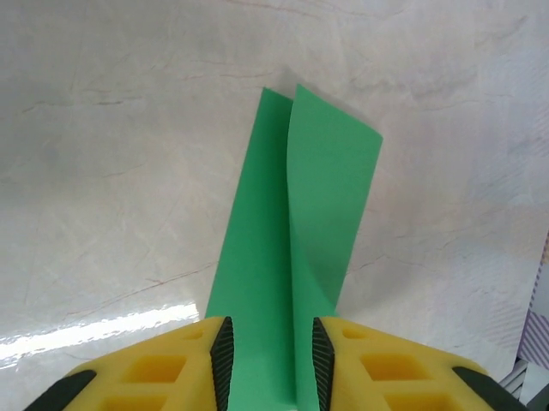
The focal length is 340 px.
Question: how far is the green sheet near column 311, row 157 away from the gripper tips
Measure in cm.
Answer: 12 cm

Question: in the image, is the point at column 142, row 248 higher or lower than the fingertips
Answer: higher

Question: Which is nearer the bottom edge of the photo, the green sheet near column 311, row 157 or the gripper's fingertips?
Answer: the gripper's fingertips

